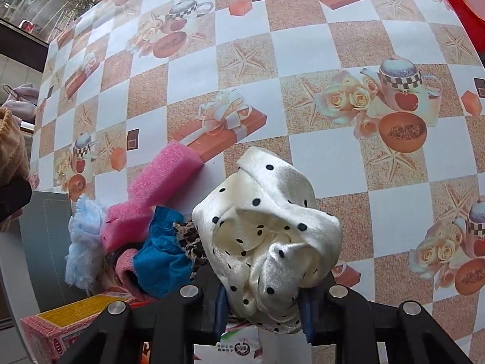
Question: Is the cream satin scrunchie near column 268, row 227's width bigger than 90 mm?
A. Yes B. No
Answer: B. No

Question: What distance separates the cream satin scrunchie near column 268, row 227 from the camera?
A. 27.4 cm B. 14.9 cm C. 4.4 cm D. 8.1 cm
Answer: D. 8.1 cm

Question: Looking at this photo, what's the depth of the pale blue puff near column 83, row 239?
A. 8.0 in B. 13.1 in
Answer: A. 8.0 in

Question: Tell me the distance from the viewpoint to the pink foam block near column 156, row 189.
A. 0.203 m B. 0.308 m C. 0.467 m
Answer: A. 0.203 m

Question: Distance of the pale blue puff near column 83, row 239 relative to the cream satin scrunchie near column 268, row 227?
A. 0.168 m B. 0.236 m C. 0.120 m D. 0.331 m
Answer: B. 0.236 m

